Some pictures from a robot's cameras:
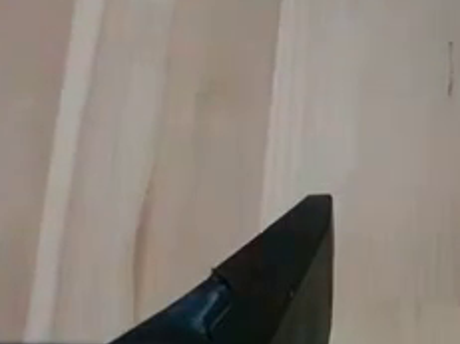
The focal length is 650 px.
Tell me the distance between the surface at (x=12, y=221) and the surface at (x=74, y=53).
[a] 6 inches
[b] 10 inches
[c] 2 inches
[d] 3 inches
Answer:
d
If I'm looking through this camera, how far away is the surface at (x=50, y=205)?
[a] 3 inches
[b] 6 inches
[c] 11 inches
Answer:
c
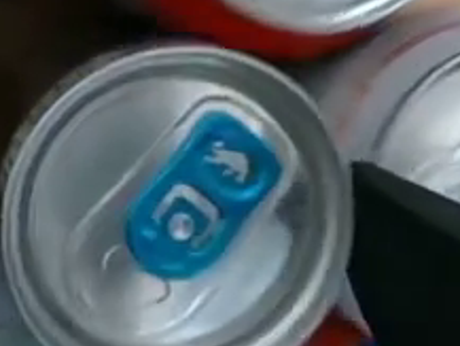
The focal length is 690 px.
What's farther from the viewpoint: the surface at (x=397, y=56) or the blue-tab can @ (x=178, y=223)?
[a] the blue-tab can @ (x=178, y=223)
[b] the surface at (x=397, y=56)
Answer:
b
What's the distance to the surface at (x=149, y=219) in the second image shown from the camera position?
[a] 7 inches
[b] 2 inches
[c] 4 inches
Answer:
c
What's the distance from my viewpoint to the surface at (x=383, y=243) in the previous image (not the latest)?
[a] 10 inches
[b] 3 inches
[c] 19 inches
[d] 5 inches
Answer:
a
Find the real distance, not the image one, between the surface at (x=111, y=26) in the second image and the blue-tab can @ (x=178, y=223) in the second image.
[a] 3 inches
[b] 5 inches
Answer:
b
